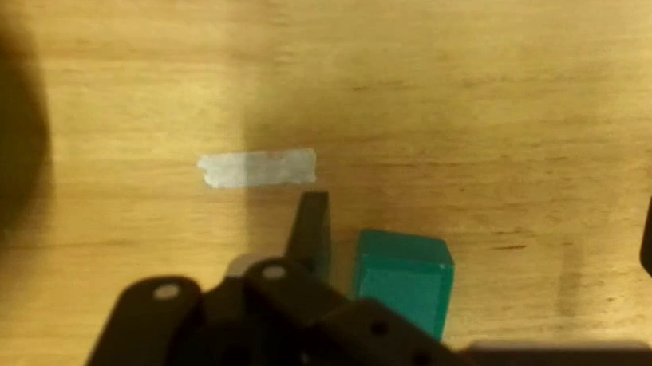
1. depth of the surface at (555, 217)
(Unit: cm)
Roughly 21.2 cm from the viewpoint.
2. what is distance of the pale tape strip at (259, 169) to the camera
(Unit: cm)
That's 21.3 cm.
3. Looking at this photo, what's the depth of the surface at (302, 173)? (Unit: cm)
Estimated at 21.3 cm.
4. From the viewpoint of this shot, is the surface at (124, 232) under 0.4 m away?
Yes.
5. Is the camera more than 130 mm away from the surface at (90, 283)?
Yes.
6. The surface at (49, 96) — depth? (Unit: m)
The depth is 0.210 m.
